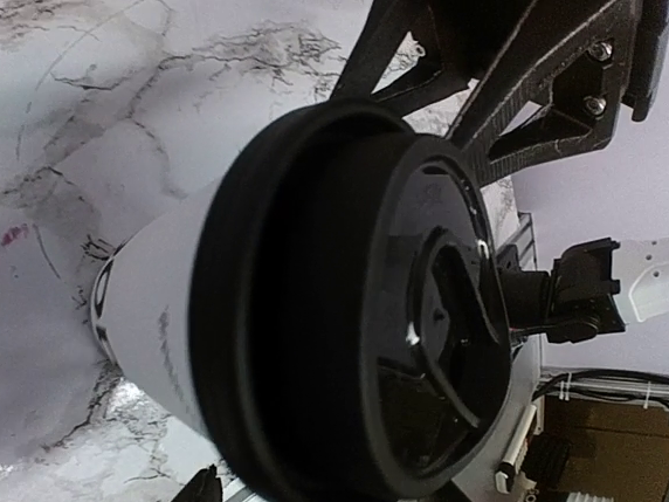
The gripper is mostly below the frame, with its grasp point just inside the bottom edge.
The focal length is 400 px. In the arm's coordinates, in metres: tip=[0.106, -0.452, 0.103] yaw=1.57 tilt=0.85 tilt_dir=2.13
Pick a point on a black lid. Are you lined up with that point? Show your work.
Black lid: pixel (350, 350)
Where the gripper would land if it went straight down: (172, 404)
Error right in the picture ≈ -0.027 m (measured parallel to the ground, though from here the point appears right of the landing spot)
Error up in the picture ≈ 0.046 m
Picture right, in the arm's axes = (cos(yaw), sin(yaw)) = (cos(1.57), sin(1.57)) = (0.001, 1.000)
Picture up, in the arm's axes = (-sin(yaw), cos(yaw)) = (-1.000, 0.001)
Move = error right × picture right + error up × picture up = -0.027 × (0.001, 1.000) + 0.046 × (-1.000, 0.001) = (-0.046, -0.027) m
Goal = tip + move = (0.106, -0.452) + (-0.046, -0.027) = (0.060, -0.479) m
Distance to move = √((-0.046)² + (-0.027)²) = 0.053 m
Lined up (within 0.02 m)? 0.053 ≥ 0.02, so no
